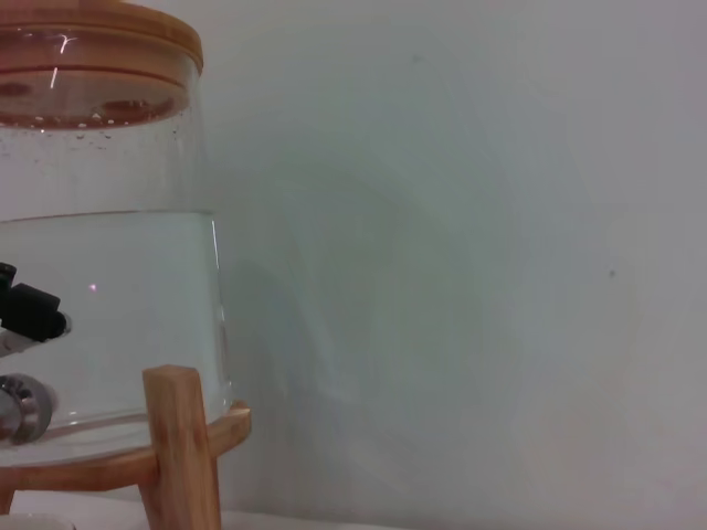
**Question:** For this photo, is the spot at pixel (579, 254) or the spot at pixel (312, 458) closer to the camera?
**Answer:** the spot at pixel (579, 254)

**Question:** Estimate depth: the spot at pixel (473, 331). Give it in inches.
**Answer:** about 17.2 in

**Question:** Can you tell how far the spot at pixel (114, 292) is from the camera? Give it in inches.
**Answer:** about 13.3 in

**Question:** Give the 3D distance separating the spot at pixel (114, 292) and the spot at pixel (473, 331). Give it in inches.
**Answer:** about 8.8 in

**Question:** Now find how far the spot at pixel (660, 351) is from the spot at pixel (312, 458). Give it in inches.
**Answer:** about 10.1 in

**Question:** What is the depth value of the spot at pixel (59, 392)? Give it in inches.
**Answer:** about 13.1 in

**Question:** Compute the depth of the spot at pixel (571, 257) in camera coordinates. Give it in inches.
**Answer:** about 16.0 in

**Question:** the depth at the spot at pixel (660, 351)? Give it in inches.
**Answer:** about 15.3 in

